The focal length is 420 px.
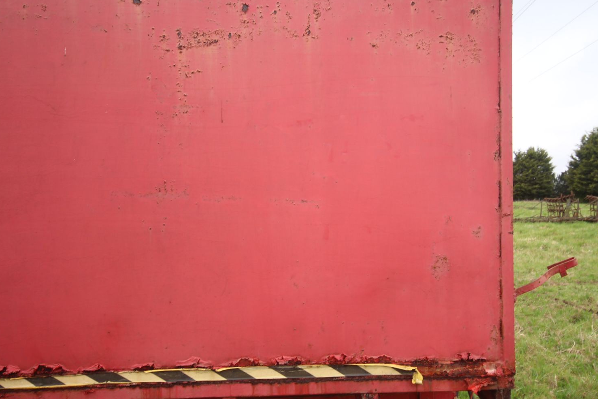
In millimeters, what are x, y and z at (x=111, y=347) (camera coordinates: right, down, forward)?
(-879, 693, 2049)

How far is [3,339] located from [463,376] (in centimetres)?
219

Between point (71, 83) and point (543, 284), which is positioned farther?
point (543, 284)

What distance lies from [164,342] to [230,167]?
889 millimetres

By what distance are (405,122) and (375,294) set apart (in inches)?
33.9

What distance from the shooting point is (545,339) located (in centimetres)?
571

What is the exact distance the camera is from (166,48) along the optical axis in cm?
205

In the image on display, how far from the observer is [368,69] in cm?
204

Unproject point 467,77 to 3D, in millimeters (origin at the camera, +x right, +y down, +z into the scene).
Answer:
(854, -616, 2034)

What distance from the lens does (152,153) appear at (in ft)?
6.69

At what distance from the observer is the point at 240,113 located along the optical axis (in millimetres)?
2038

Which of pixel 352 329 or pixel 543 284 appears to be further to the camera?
pixel 543 284

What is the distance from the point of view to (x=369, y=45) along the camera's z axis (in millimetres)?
2035

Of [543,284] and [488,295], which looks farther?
[543,284]

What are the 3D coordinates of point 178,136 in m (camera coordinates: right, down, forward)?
(-0.58, -0.31, 2.04)

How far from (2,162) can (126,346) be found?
41.2 inches

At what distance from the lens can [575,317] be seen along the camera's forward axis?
21.5 ft

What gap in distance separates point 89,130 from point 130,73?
13.2 inches

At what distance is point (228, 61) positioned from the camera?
6.70 ft

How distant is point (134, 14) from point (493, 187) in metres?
1.96

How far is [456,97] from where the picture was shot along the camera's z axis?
2.04 meters
